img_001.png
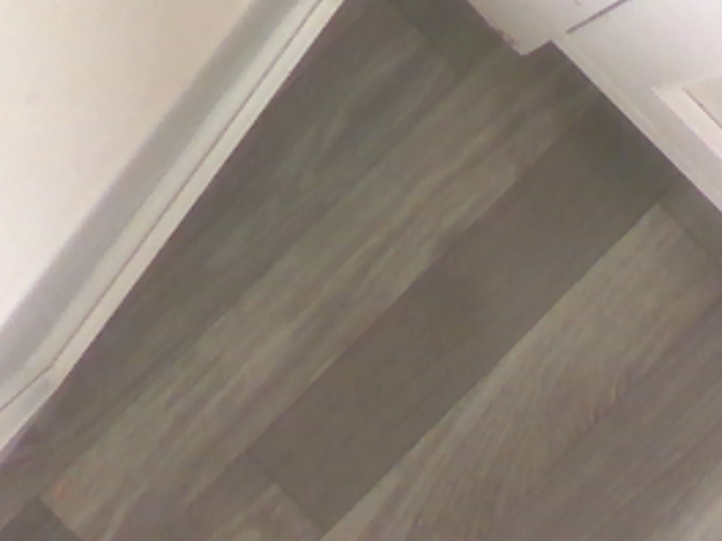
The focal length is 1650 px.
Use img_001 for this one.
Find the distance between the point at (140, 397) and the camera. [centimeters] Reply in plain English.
The depth of the point at (140, 397) is 90.9cm.
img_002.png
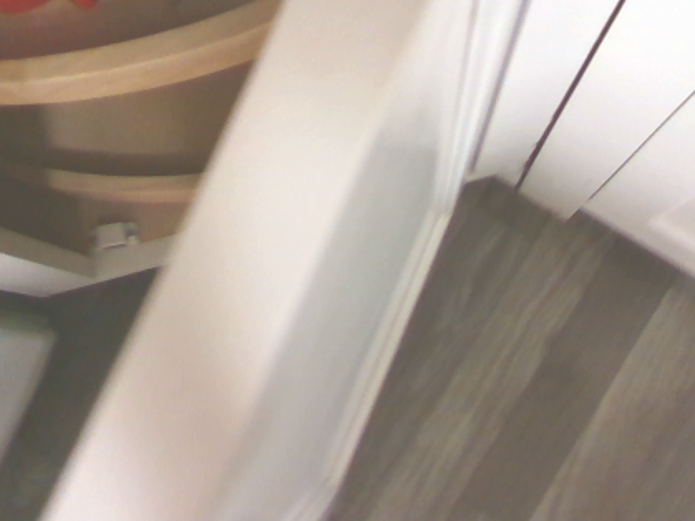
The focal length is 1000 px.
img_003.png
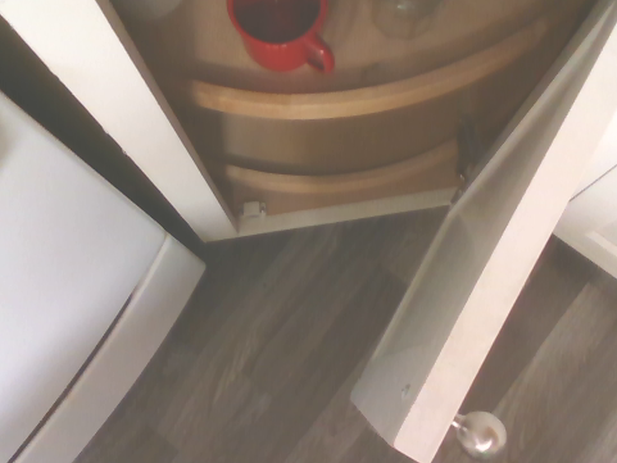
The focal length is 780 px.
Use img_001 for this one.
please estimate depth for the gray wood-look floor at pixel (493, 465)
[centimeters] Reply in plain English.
The estimated depth of the gray wood-look floor at pixel (493, 465) from the camera is 92.9cm.
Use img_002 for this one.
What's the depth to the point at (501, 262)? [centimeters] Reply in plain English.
Relative to the camera, the point at (501, 262) sits at a depth of 91.5cm.
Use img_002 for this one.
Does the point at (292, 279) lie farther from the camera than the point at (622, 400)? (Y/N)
N
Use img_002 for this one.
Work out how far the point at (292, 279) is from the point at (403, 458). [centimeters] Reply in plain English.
The Euclidean distance from the point at (292, 279) to the point at (403, 458) measures 78.8cm.
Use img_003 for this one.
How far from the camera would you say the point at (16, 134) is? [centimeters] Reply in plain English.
The distance from the camera to the point at (16, 134) is 50.6cm.
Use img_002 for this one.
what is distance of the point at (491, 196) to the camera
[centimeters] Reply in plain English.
Measured from the camera, the point at (491, 196) is 92.1cm away.
